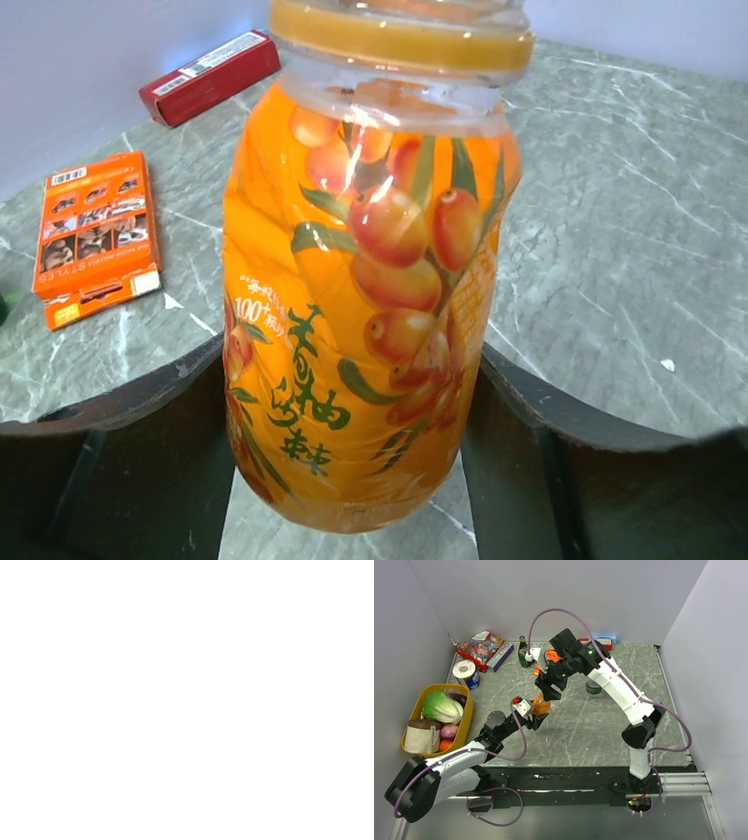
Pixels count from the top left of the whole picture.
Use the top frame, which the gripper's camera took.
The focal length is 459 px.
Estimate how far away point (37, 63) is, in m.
0.49
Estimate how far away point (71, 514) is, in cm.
6.0
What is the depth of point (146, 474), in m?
0.08
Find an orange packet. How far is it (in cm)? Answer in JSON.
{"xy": [95, 240], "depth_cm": 41.0}
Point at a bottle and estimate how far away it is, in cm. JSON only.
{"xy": [369, 293], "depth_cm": 7.0}
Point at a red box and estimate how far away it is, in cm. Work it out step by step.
Position in the image: (212, 75)
Edge pixels: (200, 57), (223, 100)
Apparent size = sqrt((223 - 200)**2 + (100 - 57)**2) = 49 px
True size ~ 6.0 cm
Depth = focal length * true size / apparent size = 459 * 6.0 / 49 = 56.2 cm
